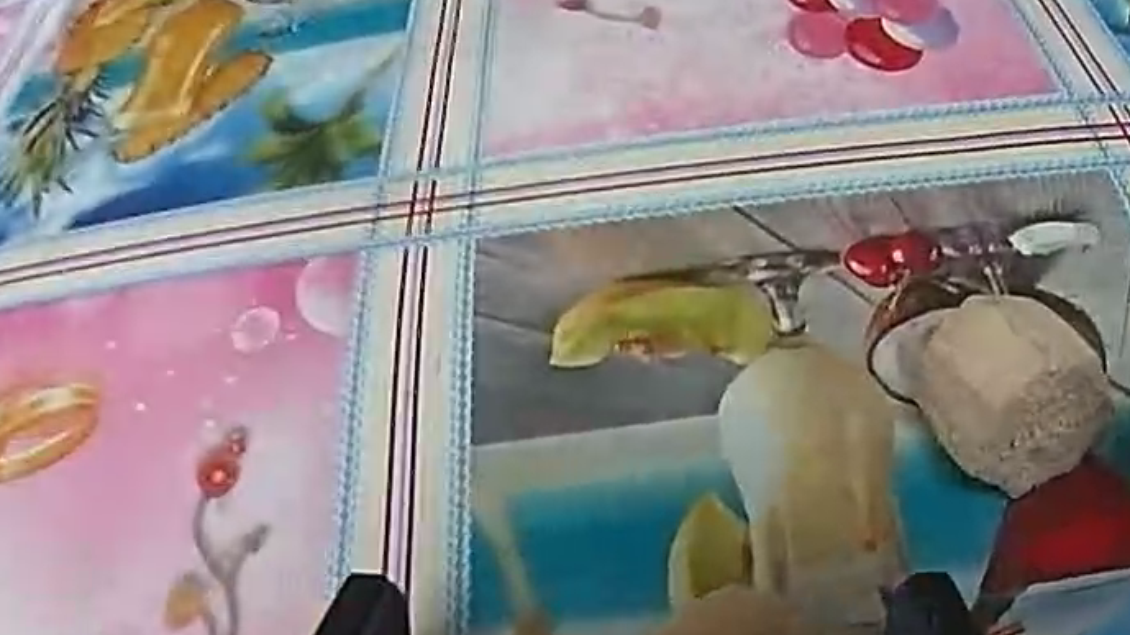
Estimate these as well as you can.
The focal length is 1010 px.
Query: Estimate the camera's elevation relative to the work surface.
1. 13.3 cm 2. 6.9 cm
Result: 1. 13.3 cm
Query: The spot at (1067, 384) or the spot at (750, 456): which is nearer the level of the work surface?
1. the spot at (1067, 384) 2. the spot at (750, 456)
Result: 2. the spot at (750, 456)
